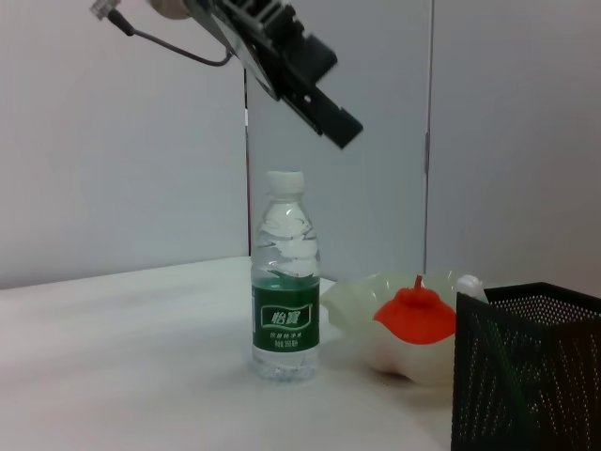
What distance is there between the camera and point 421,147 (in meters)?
0.674

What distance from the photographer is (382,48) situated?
70.9 centimetres

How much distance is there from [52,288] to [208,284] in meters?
0.211

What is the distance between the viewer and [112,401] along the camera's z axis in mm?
457

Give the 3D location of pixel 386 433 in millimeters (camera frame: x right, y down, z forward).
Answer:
(56, 146, 405)

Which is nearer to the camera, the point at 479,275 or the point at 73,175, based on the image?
the point at 479,275

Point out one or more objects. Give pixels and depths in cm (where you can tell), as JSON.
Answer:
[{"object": "pale-green fruit plate", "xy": [362, 304], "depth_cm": 59.2}, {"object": "orange", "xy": [418, 315], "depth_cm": 49.5}, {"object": "bottle", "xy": [286, 283], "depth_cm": 47.1}, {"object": "black mesh pen holder", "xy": [526, 367]}]

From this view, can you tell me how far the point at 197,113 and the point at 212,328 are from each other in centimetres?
43.5

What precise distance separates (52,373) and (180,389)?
12.6cm

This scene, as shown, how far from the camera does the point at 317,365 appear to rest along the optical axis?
0.524 metres

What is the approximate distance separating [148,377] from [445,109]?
418 millimetres

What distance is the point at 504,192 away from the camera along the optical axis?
1.935 feet

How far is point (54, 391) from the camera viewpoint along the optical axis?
475 millimetres

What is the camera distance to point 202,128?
945mm

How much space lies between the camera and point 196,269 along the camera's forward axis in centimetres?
91.2

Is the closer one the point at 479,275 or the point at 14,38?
the point at 479,275

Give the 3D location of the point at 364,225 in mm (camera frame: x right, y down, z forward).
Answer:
(79, -2, 770)
